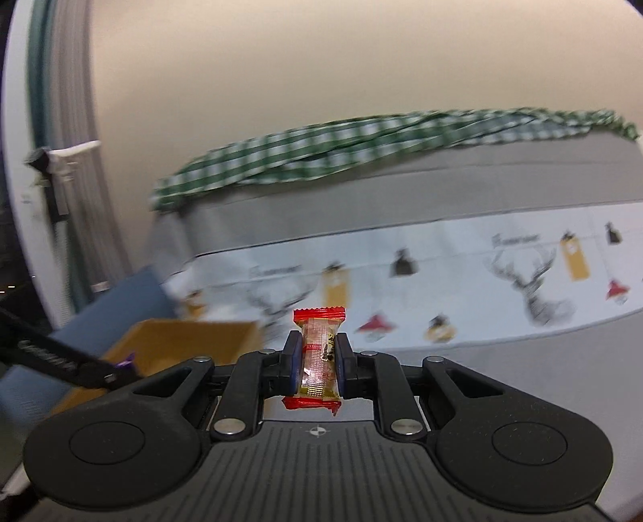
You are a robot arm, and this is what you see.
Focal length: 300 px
### How far off is the point at (147, 47) from whoever took this picture? (in inches) Reply in plain English.
Measured from the camera, the point at (147, 47) is 29.7 in away.

### How far off is the point at (472, 266) from whoever took this picture? (in inches) Reply in plain English.
Measured from the camera, the point at (472, 266) is 23.6 in away.

### How far off is the point at (286, 322) from whoever took this picture? (in inches) Reply in plain English.
Measured from the camera, the point at (286, 322) is 26.8 in away.

### How far off is the point at (133, 234) from whoever took this picture? (in inches) Reply in plain English.
Measured from the camera, the point at (133, 234) is 41.5 in away.

### How far off is the point at (388, 273) from whoever took this picture? (in inches) Reply in plain English.
Measured from the camera, the point at (388, 273) is 26.1 in away.

